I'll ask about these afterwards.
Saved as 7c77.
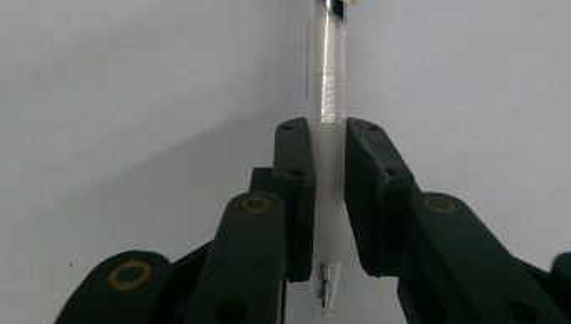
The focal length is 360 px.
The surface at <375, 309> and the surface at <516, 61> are 4.5 inches apart.
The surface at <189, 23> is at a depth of 5.3 inches.
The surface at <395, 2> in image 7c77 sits 5.5 inches from the camera.
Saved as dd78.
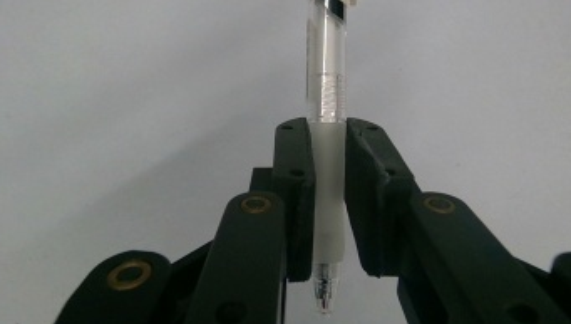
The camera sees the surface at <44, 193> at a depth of 6.4 inches.
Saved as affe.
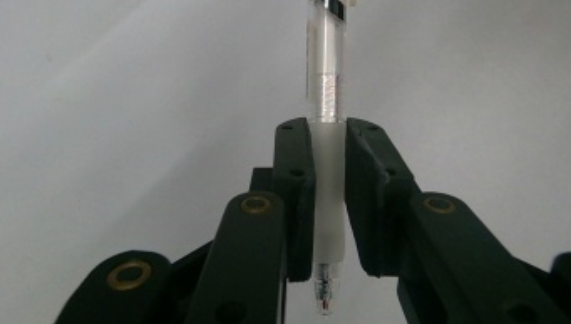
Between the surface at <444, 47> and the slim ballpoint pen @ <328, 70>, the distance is 4.5 inches.
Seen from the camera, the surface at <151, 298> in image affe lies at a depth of 2.3 inches.
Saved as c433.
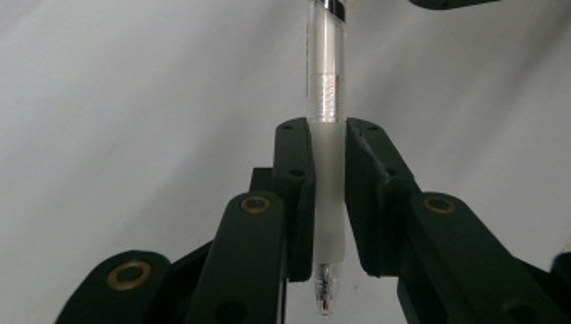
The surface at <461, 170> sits 6.8 inches from the camera.
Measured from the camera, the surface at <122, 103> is 6.3 inches away.
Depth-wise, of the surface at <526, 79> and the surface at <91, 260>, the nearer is the surface at <91, 260>.
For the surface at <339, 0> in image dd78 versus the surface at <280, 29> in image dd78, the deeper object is the surface at <280, 29> in image dd78.
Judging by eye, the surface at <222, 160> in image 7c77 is 5.3 inches from the camera.
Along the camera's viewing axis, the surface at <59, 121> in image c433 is 6.2 inches out.
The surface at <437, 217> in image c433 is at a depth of 2.8 inches.
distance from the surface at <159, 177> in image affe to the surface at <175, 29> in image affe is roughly 2.8 inches
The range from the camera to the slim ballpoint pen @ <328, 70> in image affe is 4.0 inches.
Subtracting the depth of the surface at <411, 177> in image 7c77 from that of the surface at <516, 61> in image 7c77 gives 2.4 inches.
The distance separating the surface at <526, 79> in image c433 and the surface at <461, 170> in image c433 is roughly 2.4 inches.
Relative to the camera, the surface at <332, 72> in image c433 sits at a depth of 3.9 inches.
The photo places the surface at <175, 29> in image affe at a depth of 6.9 inches.
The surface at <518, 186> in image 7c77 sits 5.5 inches from the camera.
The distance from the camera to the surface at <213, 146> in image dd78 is 6.6 inches.
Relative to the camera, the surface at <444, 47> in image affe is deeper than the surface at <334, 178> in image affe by 3.1 inches.
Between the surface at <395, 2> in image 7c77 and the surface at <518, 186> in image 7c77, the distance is 3.5 inches.
